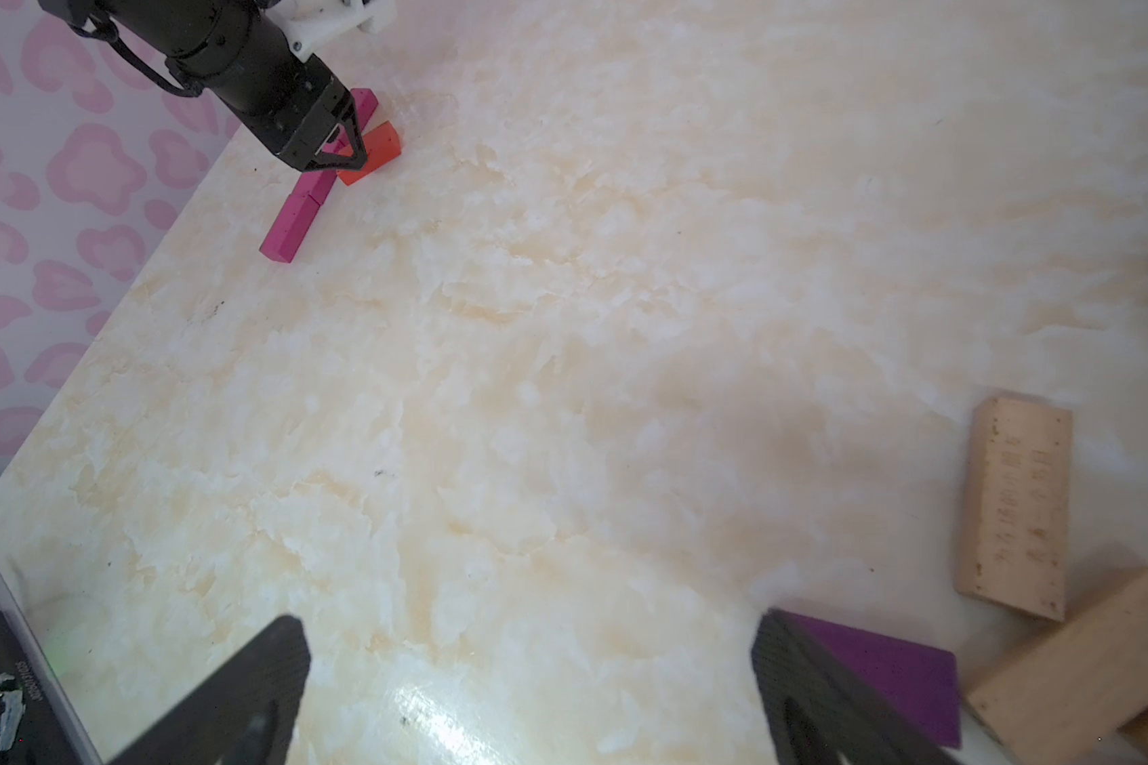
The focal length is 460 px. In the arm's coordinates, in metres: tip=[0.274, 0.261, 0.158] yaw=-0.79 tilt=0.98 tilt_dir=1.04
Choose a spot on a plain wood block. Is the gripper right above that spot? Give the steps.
Plain wood block: pixel (1010, 570)
Spot straight below the gripper: (634, 634)
Offset right in the image ≈ 0.142 m
Offset up in the image ≈ 0.021 m
Image right, in the arm's axes = (cos(yaw), sin(yaw)) = (cos(-0.79), sin(-0.79)) = (0.704, -0.710)
Image up, in the arm's axes = (-sin(yaw), cos(yaw)) = (0.710, 0.704)
Move = offset right × image right + offset up × image up = 0.142 × (0.704, -0.710) + 0.021 × (0.710, 0.704) = (0.115, -0.086) m
Goal = tip + move = (0.274, 0.261) + (0.115, -0.086) = (0.389, 0.175) m
Length of the move = √(0.115² + (-0.086)²) = 0.144 m
Lined up (within 0.02 m)? 0.144 ≥ 0.02, so no
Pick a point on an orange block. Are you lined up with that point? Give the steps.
Orange block: pixel (381, 140)
Spot straight below the gripper: (634, 634)
Offset right in the image ≈ -0.180 m
Offset up in the image ≈ 0.364 m
Image right, in the arm's axes = (cos(yaw), sin(yaw)) = (cos(-0.79), sin(-0.79)) = (0.704, -0.710)
Image up, in the arm's axes = (-sin(yaw), cos(yaw)) = (0.710, 0.704)
Move = offset right × image right + offset up × image up = -0.180 × (0.704, -0.710) + 0.364 × (0.710, 0.704) = (0.132, 0.384) m
Goal = tip + move = (0.274, 0.261) + (0.132, 0.384) = (0.406, 0.645) m
Length of the move = √(0.132² + 0.384²) = 0.406 m
Lined up (within 0.02 m)? 0.406 ≥ 0.02, so no
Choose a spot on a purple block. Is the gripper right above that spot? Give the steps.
Purple block: pixel (910, 671)
Spot straight below the gripper: (634, 634)
Offset right in the image ≈ 0.101 m
Offset up in the image ≈ -0.010 m
Image right, in the arm's axes = (cos(yaw), sin(yaw)) = (cos(-0.79), sin(-0.79)) = (0.704, -0.710)
Image up, in the arm's axes = (-sin(yaw), cos(yaw)) = (0.710, 0.704)
Move = offset right × image right + offset up × image up = 0.101 × (0.704, -0.710) + (-0.010) × (0.710, 0.704) = (0.064, -0.079) m
Goal = tip + move = (0.274, 0.261) + (0.064, -0.079) = (0.338, 0.182) m
Length of the move = √(0.064² + (-0.079)²) = 0.102 m
Lined up (within 0.02 m)? 0.102 ≥ 0.02, so no
